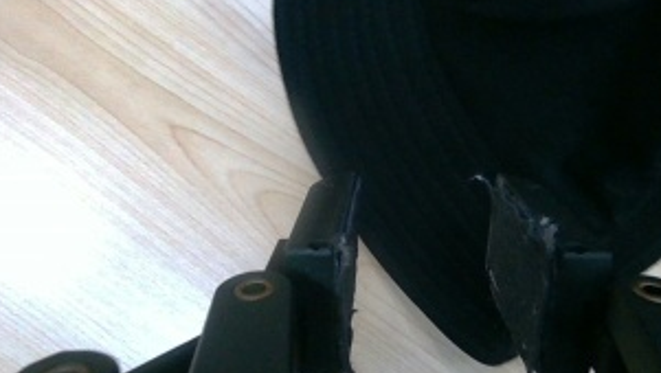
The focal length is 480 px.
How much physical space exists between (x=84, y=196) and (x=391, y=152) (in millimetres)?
126

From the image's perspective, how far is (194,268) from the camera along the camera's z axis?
0.200 m

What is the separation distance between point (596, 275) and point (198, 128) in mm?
172

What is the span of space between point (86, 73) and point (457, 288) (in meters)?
0.178

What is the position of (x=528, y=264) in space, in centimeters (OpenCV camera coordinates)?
(3.5, 1.4, 8.1)

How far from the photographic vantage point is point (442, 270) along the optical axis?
190 mm

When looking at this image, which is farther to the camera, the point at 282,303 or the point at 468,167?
the point at 468,167

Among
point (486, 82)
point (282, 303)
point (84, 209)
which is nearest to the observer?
point (282, 303)

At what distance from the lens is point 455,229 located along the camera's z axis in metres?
0.191

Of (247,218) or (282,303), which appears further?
(247,218)

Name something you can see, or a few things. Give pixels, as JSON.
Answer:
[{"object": "hat", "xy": [528, 95]}]

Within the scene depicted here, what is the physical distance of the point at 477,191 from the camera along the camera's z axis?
0.188 m

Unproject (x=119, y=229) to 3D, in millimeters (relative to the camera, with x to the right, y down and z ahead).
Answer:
(-84, 17, 201)

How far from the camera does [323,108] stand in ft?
0.671

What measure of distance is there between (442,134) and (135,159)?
0.127 meters

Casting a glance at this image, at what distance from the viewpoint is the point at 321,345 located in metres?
0.077

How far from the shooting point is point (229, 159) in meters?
0.206

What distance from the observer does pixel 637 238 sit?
202mm
